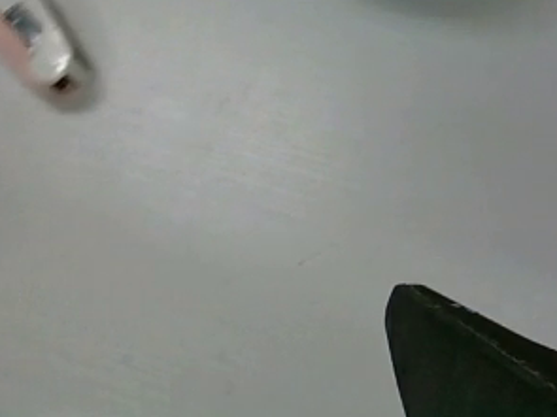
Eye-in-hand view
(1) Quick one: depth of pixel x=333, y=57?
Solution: 38 cm
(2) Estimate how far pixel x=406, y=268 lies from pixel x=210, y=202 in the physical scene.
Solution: 10 cm
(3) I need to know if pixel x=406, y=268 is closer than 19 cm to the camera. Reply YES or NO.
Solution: NO
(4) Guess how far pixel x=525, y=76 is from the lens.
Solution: 37 cm
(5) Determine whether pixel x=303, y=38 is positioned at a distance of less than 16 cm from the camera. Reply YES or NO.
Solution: NO
